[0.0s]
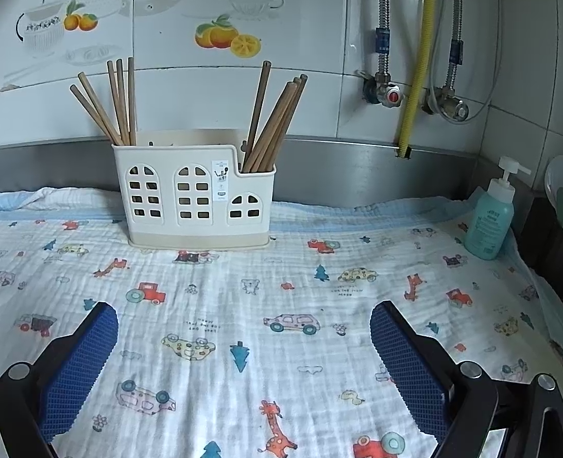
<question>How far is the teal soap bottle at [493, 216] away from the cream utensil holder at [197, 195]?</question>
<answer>Approx. 43.2 centimetres.</answer>
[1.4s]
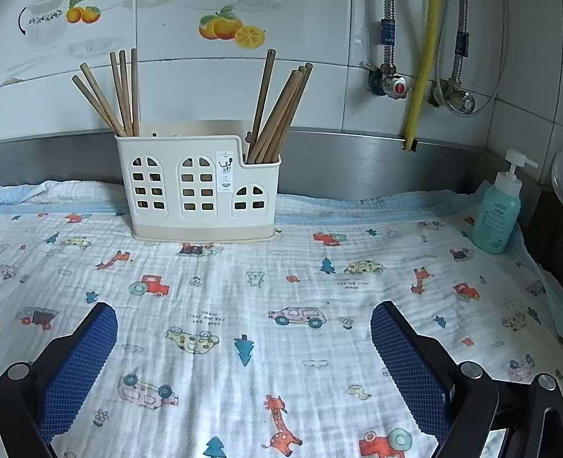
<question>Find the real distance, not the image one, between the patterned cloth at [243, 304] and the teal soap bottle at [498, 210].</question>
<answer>Approx. 39.6 centimetres.</answer>
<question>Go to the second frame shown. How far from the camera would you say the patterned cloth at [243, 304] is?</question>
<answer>Approx. 31.4 centimetres.</answer>
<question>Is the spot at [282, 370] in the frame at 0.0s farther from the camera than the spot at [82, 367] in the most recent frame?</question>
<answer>Yep.</answer>
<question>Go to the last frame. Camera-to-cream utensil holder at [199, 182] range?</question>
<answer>Approx. 35.4 centimetres.</answer>
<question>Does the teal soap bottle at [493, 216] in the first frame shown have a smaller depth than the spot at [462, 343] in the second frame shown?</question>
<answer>Nope.</answer>
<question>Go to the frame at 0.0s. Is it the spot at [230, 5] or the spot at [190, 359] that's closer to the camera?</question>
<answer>The spot at [190, 359].</answer>
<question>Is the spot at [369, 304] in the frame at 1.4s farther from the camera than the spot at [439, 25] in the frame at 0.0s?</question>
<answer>Nope.</answer>
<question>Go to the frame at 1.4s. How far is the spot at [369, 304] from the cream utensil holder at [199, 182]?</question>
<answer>Approx. 23.5 centimetres.</answer>
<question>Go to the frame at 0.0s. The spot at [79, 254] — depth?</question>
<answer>Approx. 36.2 centimetres.</answer>
